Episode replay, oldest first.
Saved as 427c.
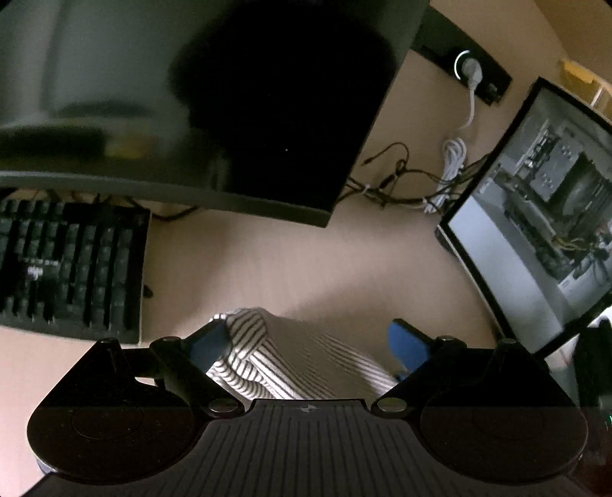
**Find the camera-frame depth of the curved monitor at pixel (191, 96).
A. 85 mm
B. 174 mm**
B

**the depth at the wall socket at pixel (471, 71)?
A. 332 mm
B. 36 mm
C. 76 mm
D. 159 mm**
A

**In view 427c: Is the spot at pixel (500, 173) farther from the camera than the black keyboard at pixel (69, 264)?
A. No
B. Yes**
B

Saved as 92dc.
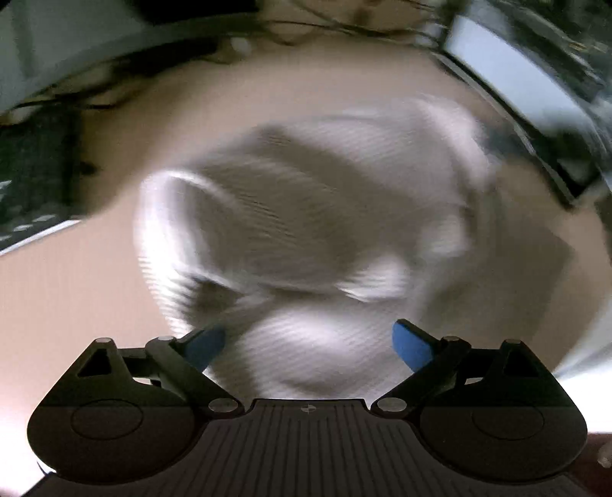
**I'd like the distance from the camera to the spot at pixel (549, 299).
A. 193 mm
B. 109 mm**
A

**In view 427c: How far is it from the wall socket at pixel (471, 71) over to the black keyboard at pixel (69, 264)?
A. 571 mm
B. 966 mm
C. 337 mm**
A

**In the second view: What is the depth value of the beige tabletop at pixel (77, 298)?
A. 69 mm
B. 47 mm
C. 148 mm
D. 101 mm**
C

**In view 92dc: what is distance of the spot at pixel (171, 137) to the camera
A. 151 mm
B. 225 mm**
B

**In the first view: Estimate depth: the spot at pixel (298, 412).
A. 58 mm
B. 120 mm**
A

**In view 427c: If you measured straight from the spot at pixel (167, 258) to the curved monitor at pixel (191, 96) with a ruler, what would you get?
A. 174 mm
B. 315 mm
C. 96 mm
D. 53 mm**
A

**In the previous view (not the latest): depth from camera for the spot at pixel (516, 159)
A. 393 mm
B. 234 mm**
A

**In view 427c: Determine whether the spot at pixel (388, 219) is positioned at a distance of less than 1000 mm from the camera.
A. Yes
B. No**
A

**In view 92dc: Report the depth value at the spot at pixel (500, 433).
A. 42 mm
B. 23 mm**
A

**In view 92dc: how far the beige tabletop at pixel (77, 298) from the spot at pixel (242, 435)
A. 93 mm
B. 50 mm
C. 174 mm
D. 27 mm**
C

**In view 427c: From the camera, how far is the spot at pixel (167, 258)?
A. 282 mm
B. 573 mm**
A

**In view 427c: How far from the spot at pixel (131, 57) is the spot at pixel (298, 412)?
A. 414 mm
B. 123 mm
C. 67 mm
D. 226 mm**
D

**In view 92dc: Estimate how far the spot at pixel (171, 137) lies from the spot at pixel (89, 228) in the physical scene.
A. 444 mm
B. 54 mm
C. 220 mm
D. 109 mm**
D

